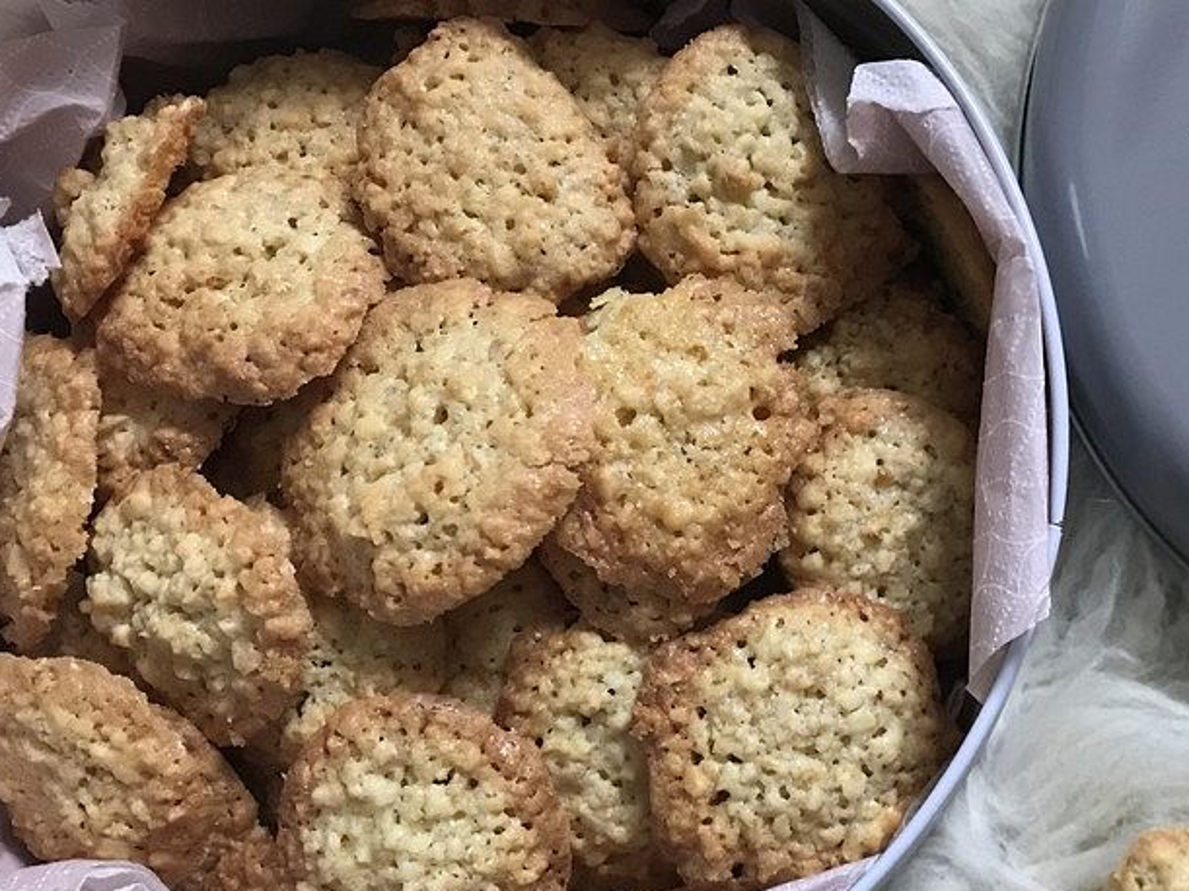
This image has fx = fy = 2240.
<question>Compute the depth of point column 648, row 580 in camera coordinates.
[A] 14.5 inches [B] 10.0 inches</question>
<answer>A</answer>
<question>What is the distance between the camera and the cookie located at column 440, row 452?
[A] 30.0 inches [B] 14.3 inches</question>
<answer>B</answer>
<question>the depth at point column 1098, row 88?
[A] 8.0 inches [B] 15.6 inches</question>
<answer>B</answer>
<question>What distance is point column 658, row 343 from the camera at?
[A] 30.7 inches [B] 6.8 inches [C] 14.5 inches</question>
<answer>C</answer>
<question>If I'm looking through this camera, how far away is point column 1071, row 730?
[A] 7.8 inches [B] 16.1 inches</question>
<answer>B</answer>
